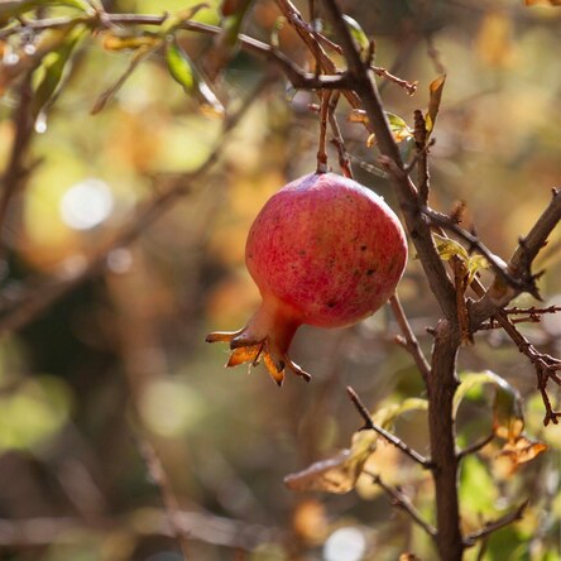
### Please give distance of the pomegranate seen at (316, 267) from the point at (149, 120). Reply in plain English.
approx 0.697 m

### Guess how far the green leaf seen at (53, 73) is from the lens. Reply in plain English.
0.715 m.

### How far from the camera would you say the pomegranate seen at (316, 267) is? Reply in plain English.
The camera is 0.653 m from the pomegranate seen at (316, 267).

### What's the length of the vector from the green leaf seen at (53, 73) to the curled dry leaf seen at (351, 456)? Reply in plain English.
0.212 m or so.

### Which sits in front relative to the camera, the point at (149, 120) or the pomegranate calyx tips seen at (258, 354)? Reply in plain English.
The pomegranate calyx tips seen at (258, 354) is nearer the lens.

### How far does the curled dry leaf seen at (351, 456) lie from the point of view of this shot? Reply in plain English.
The depth is 0.742 m.

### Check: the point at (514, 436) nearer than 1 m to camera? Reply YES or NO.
YES

